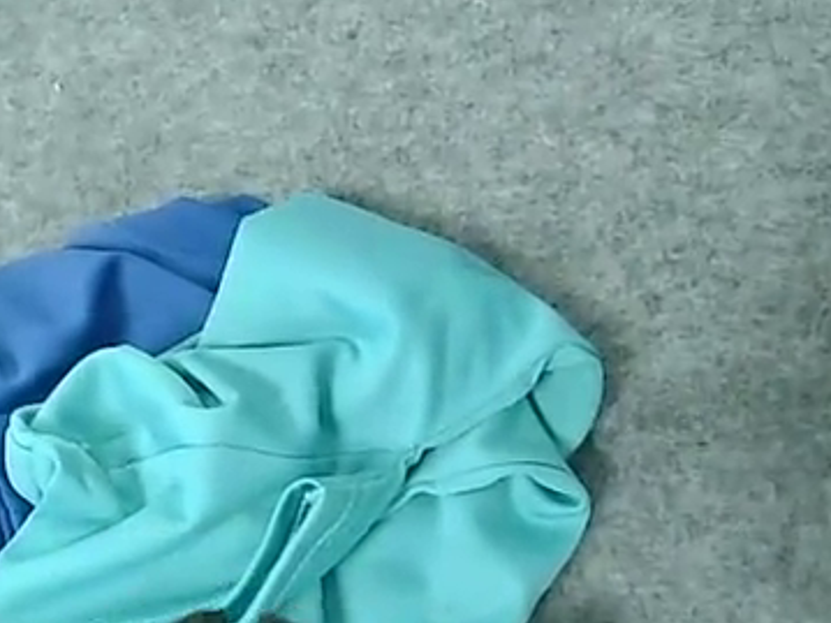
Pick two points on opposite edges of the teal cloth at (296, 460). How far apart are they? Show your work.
Physical size: about 16.2 cm
Edges: (10, 476), (574, 445)
Size in the image = sqrt((574 - 10)^2 + (476 - 445)^2) = 565 px
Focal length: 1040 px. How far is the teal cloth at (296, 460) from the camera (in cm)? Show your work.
Distance from the camera = focal length * physical size / size in the image = 1040 * 16.2 / 565 = 29.8 cm
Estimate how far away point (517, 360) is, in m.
0.29
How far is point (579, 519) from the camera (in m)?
0.30
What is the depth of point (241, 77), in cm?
39.0
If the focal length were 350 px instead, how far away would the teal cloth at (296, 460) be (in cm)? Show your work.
Distance from the camera = focal length * physical size / size in the image = 350 * 16.2 / 565 = 10.0 cm
